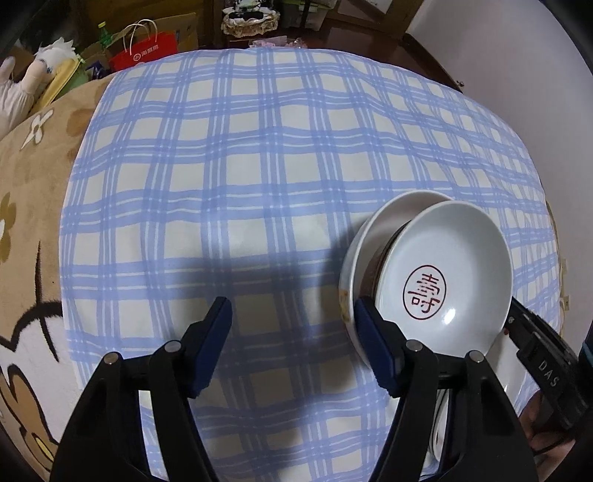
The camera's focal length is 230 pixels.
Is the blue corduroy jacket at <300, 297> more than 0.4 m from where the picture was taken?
This photo doesn't show any blue corduroy jacket.
Does the photo show a red seal character?
Yes
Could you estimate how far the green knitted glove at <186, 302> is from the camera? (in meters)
I can't see the green knitted glove here.
